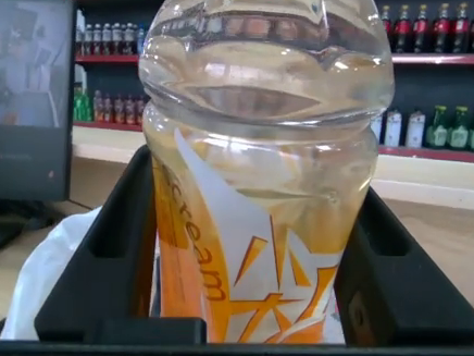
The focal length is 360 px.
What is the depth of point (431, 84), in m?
1.717
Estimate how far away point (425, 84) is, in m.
1.727
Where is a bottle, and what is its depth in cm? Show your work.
Location: (416, 119)
Edge pixels: (413, 147), (418, 110)
Size in the image = sqrt((418 - 413)^2 + (147 - 110)^2) = 37 px
Real size: about 17.4 cm
Distance = focal length * real size / size in the image = 360 * 17.4 / 37 = 169.3 cm
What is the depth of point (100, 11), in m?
2.039
